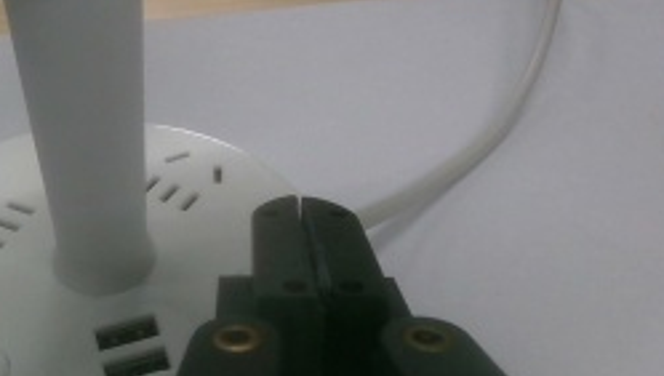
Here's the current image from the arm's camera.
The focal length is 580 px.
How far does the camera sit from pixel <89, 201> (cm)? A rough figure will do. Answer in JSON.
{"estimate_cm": 11}

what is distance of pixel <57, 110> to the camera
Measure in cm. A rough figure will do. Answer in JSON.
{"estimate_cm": 9}

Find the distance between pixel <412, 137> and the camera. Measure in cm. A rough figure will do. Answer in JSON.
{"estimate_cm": 25}

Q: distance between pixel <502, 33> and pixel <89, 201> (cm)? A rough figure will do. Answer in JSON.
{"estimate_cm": 29}

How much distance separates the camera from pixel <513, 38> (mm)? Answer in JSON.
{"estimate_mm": 338}

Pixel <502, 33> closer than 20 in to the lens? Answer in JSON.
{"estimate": true}

